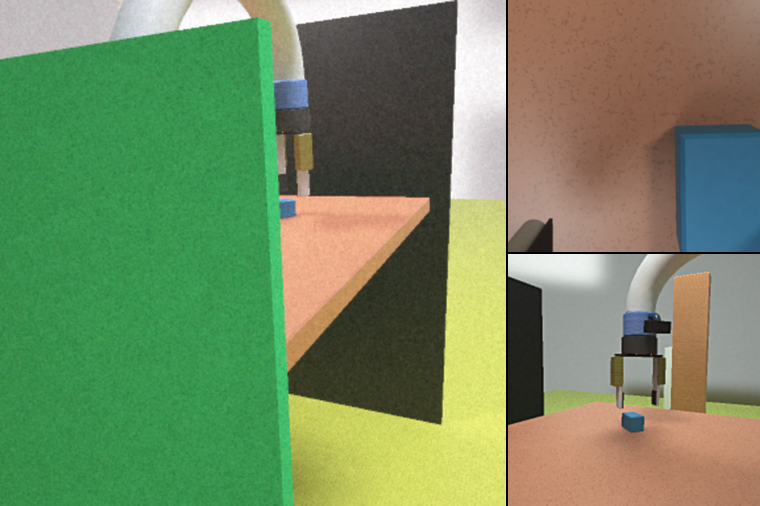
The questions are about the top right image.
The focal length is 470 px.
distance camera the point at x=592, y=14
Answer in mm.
about 188 millimeters

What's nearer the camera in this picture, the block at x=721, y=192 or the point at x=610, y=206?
the block at x=721, y=192

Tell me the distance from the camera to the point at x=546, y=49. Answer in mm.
about 190 millimeters

